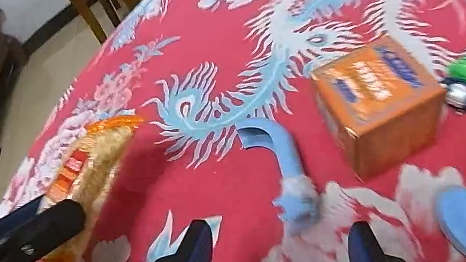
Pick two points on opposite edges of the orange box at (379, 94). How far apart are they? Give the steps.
True span ≈ 6.0 cm
Endpoints: (356, 48), (410, 156)
Span in the image = sqrt((410 - 356)^2 + (156 - 48)^2) = 121 px
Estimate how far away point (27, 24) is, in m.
1.854
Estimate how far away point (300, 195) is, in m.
0.152
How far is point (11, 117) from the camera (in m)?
1.594
